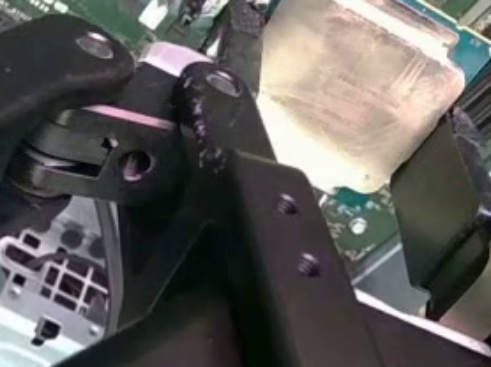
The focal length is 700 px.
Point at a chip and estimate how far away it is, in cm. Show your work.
Location: (361, 67)
Opposite edges: (263, 29), (431, 130)
Size in the image = sqrt((431 - 263)^2 + (130 - 29)^2) = 196 px
Real size: about 4.2 cm
Depth = focal length * real size / size in the image = 700 * 4.2 / 196 = 15.0 cm
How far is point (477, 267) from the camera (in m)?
0.119
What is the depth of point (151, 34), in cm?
26.6
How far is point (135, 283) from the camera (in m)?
0.102
